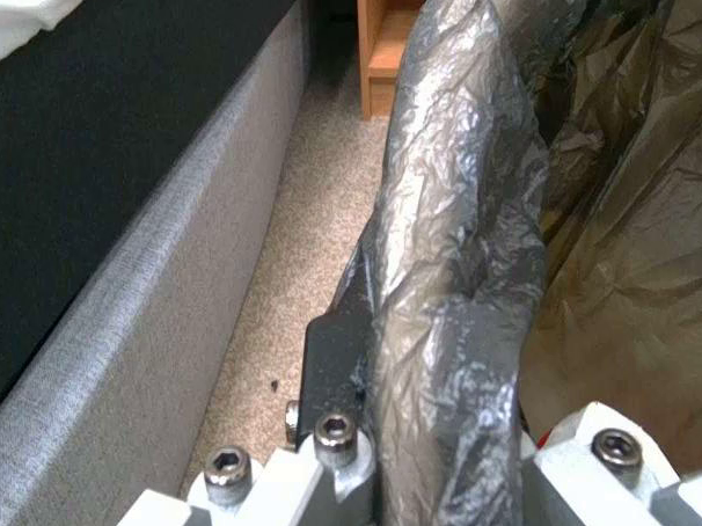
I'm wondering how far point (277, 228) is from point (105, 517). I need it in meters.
0.383 m
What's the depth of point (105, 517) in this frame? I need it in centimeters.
38.2 cm
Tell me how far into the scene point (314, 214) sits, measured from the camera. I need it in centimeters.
73.9 cm
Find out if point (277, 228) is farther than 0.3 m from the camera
yes
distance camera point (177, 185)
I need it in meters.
0.461 m
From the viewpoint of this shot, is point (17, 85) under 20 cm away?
no
